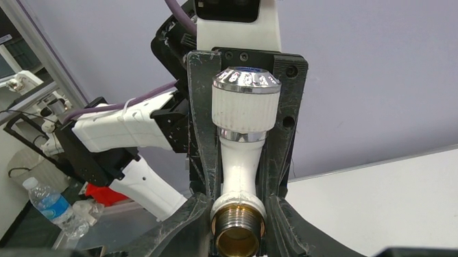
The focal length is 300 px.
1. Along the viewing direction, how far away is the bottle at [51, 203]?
80.1cm
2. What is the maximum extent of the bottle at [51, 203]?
22.4cm
